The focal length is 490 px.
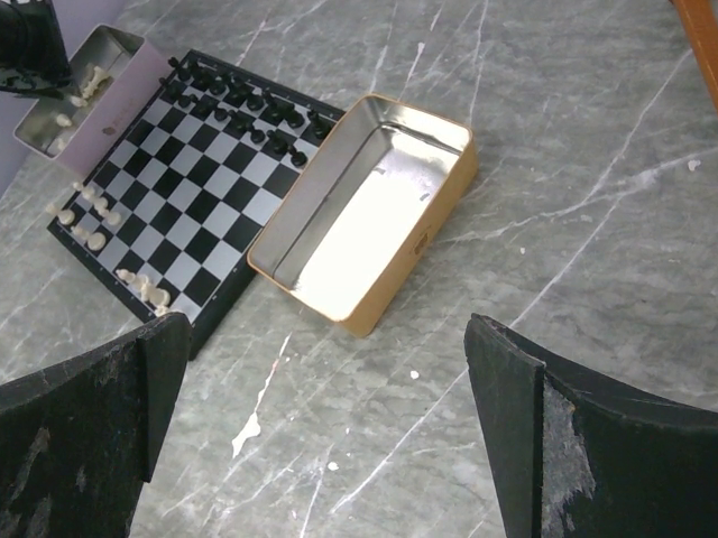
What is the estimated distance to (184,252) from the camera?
48.0 centimetres

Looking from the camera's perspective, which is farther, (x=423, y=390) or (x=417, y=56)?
(x=417, y=56)

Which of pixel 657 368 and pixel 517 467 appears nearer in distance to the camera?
pixel 517 467

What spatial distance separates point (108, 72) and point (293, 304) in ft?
1.568

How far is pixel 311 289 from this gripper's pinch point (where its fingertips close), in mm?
287

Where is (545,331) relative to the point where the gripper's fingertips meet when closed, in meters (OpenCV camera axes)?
(0.148, 0.028, 0.214)

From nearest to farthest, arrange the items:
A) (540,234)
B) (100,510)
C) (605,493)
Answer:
(605,493) < (100,510) < (540,234)

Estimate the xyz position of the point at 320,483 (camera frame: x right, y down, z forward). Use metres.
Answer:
(-0.030, 0.165, 0.373)

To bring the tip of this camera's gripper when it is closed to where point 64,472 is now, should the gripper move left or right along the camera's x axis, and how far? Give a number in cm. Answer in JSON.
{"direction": "left", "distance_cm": 4.1}

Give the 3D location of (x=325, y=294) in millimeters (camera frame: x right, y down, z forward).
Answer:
(-30, 22, 429)

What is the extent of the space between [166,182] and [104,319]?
16.1cm

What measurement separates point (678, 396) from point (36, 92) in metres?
0.673

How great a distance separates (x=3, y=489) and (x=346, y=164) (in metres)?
0.415

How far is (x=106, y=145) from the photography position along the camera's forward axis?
0.575 m

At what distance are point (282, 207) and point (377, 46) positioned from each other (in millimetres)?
227

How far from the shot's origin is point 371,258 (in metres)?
0.427

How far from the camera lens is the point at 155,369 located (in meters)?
0.122

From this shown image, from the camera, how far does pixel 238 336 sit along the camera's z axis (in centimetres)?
44.4

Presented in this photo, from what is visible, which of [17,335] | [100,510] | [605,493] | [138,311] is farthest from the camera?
[17,335]

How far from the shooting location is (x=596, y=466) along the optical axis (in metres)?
0.074

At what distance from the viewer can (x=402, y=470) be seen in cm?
35.9

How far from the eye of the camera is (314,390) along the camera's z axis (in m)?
0.403

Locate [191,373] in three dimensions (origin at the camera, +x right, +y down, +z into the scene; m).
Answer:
(-0.156, 0.097, 0.445)

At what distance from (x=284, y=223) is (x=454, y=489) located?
25.2cm

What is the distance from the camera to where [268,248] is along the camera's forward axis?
0.426m

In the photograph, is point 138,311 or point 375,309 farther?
point 138,311

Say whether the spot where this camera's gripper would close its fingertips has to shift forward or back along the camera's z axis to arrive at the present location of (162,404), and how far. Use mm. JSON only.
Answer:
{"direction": "back", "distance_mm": 22}
